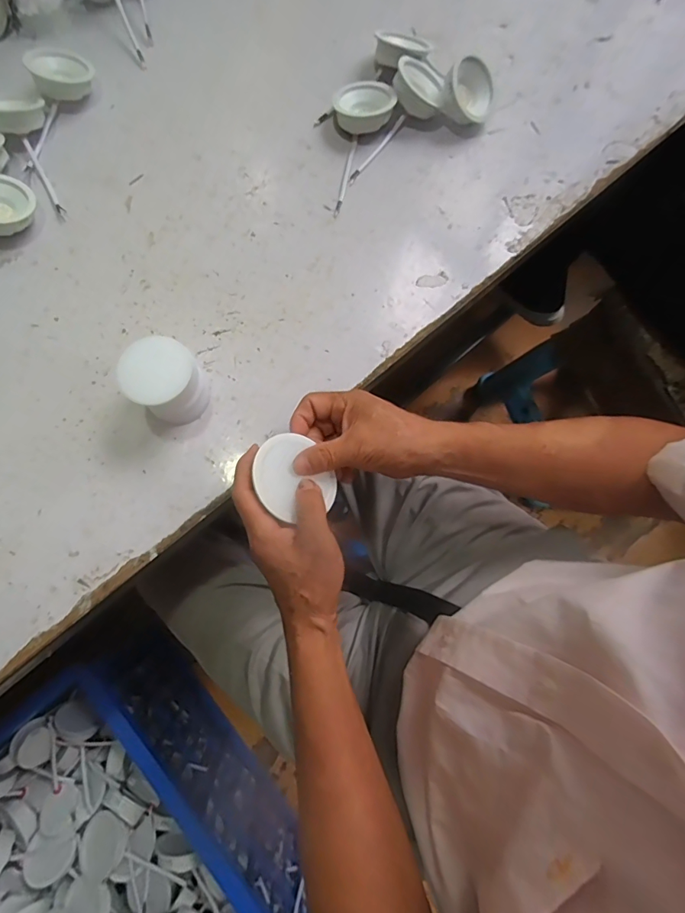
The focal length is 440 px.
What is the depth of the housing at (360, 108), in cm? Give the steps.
Edges: (332, 103), (396, 103)
Real size ~ 7.4 cm
Size in pixels = 396 - 332 = 64 px
Distance from the camera = focal length * real size / size in pixels = 440 * 7.4 / 64 = 50.9 cm
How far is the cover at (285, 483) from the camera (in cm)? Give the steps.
Edges: (292, 433), (292, 525)
Real size ~ 7.3 cm
Size in pixels = 525 - 433 = 92 px
Distance from the camera = focal length * real size / size in pixels = 440 * 7.3 / 92 = 34.9 cm
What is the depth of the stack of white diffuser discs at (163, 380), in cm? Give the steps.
Edges: (124, 351), (207, 406)
Real size ~ 8.8 cm
Size in pixels = sqrt((207 - 124)**2 + (406 - 351)**2) = 100 px
Distance from the camera = focal length * real size / size in pixels = 440 * 8.8 / 100 = 38.7 cm
